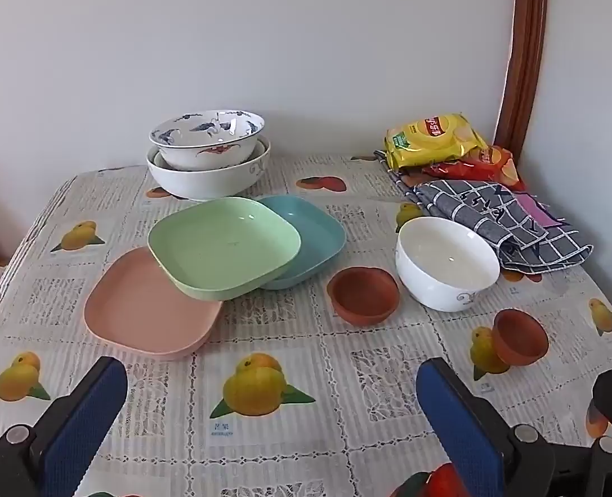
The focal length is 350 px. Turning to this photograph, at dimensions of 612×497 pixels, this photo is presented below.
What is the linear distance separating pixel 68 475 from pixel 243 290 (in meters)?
0.252

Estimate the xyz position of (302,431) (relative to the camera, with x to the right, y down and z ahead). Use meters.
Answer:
(-0.001, 0.147, 0.251)

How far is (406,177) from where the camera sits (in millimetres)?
599

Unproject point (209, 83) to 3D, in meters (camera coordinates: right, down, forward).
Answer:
(-0.167, -0.301, 0.559)

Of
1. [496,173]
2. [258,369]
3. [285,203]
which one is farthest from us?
[496,173]

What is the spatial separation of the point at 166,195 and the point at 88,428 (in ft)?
1.631

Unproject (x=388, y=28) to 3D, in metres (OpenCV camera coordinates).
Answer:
(0.170, -0.424, 0.561)

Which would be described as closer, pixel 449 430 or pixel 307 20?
pixel 449 430

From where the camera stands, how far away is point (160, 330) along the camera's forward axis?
1.009ft

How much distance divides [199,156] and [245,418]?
34.0 cm

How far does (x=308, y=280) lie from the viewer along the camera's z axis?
0.390 meters

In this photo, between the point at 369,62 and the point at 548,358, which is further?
the point at 369,62

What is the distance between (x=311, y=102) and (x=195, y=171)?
0.300 metres

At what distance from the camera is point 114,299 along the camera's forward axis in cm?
32.3

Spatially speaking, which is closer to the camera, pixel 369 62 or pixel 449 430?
pixel 449 430

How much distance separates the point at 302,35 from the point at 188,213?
0.405 metres

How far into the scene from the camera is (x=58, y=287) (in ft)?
1.126

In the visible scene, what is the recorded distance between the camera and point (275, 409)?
0.870 feet

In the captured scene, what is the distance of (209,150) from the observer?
44.3cm

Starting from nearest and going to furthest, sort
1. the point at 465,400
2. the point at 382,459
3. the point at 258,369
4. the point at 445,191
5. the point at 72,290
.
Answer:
the point at 465,400
the point at 382,459
the point at 258,369
the point at 72,290
the point at 445,191

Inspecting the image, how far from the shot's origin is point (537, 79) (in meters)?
0.598

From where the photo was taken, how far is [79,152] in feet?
1.833

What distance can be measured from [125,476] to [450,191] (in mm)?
544
